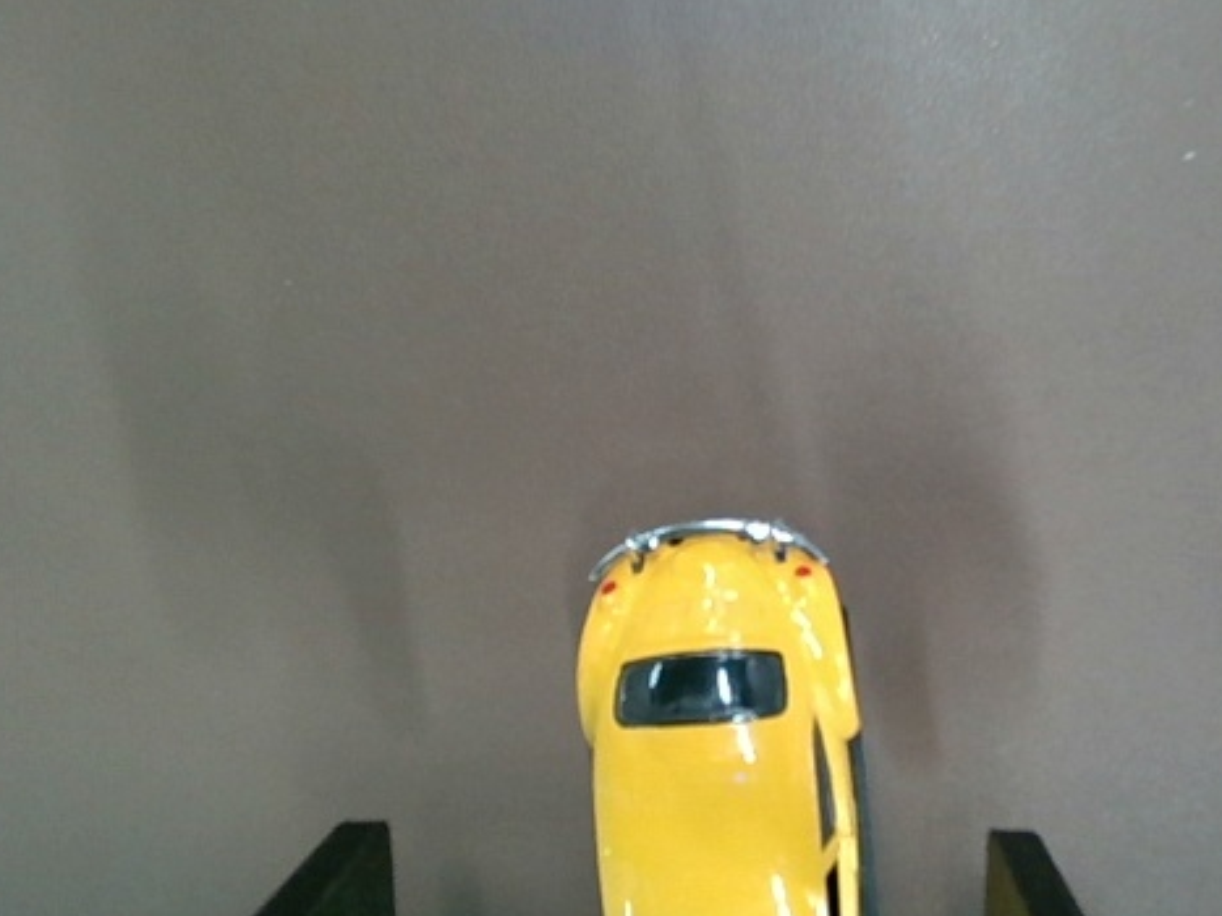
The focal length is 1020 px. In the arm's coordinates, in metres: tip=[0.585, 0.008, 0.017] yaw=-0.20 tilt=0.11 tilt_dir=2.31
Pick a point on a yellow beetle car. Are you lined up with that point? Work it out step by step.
Yellow beetle car: at (715, 655)
Going straight down, the gripper lands at: (698, 851)
Offset right in the picture ~ 0.005 m
Offset up in the picture ~ 0.035 m
Picture right, in the arm's axes = (cos(yaw), sin(yaw)) = (cos(-0.20), sin(-0.20)) = (0.980, -0.199)
Picture up, in the arm's axes = (-sin(yaw), cos(yaw)) = (0.199, 0.980)
Move = offset right * picture right + offset up * picture up = 0.005 * (0.980, -0.199) + 0.035 * (0.199, 0.980) = (0.012, 0.033) m
Target = tip + move = (0.585, 0.008) + (0.012, 0.033) = (0.597, 0.041) m
Distance to move = sqrt(0.012**2 + 0.033**2) = 0.035 m
Lined up (within 0.02 m)? 0.035 >= 0.02, so no
